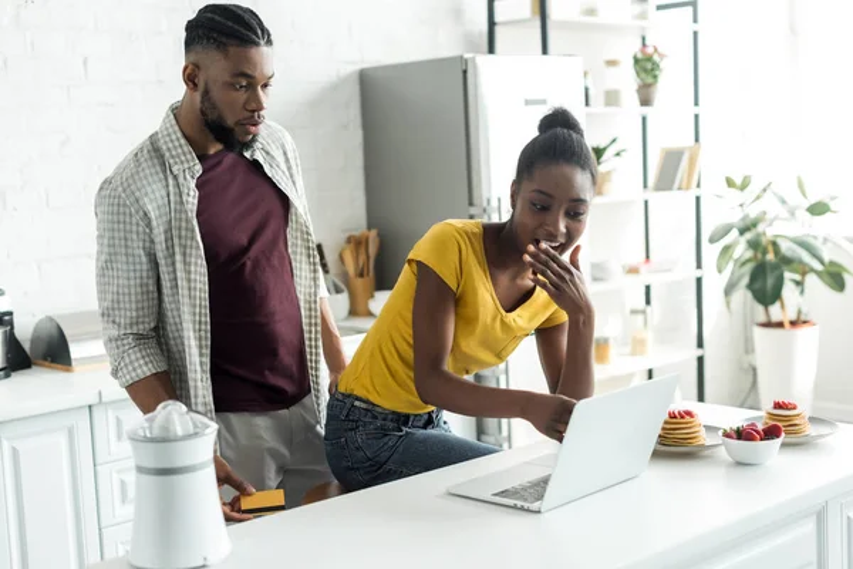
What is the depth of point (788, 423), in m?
2.217
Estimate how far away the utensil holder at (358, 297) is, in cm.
429.3
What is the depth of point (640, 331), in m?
5.164
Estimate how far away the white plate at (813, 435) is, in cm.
224.6
